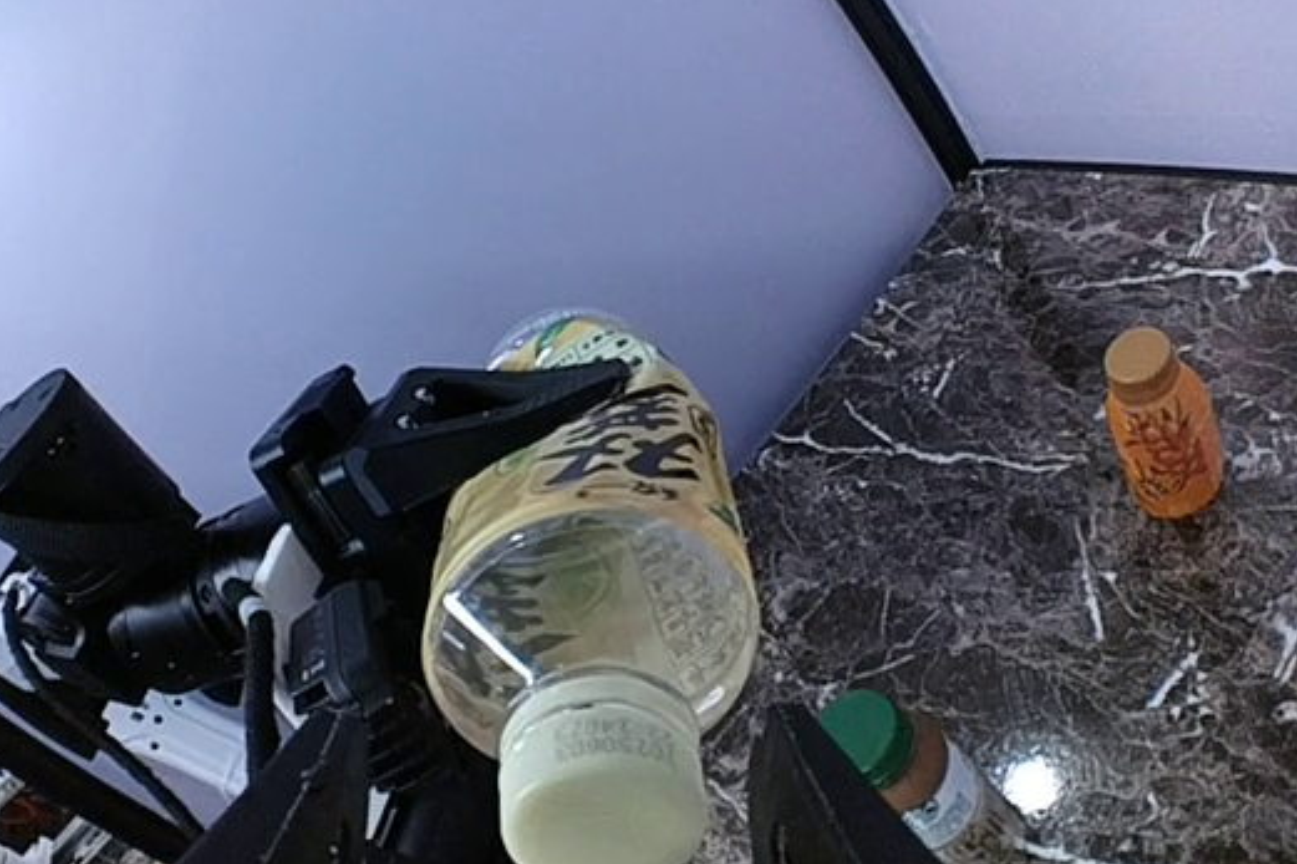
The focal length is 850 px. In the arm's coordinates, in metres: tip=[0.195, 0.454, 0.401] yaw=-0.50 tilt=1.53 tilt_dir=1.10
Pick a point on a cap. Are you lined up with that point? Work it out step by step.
Cap: at (596, 793)
Going straight down, the gripper lands at: (644, 796)
Error right in the image: about -0.006 m
Error up in the image: about 0.001 m
Image right, in the arm's axes = (cos(yaw), sin(yaw)) = (cos(-0.50), sin(-0.50)) = (0.878, -0.479)
Image up, in the arm's axes = (-sin(yaw), cos(yaw)) = (0.479, 0.878)
Move = error right * image right + error up * image up = -0.006 * (0.878, -0.479) + 0.001 * (0.479, 0.878) = (-0.005, 0.004) m
Target = tip + move = (0.195, 0.454) + (-0.005, 0.004) = (0.190, 0.458) m
Distance to move = sqrt((-0.005)^2 + 0.004^2) = 0.006 m
Lined up (within 0.02 m)? 0.006 < 0.02, so yes
